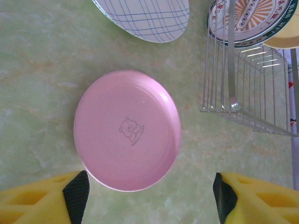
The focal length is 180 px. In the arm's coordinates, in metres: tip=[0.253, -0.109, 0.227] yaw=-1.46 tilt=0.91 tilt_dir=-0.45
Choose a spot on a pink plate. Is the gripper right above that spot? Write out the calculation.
Pink plate: at (127, 131)
Where the gripper would land: (69, 157)
Gap right in the picture ≈ 0.090 m
Gap up in the picture ≈ 0.045 m
Picture right, in the arm's axes = (cos(yaw), sin(yaw)) = (cos(-1.46), sin(-1.46)) = (0.111, -0.994)
Picture up, in the arm's axes = (-sin(yaw), cos(yaw)) = (0.994, 0.111)
Move = gap right * picture right + gap up * picture up = 0.090 * (0.111, -0.994) + 0.045 * (0.994, 0.111) = (0.055, -0.084) m
New position = tip + move = (0.253, -0.109) + (0.055, -0.084) = (0.308, -0.193) m
Distance to move = sqrt(0.055^2 + (-0.084)^2) = 0.100 m
Lined up (within 0.02 m)? 0.100 >= 0.02, so no
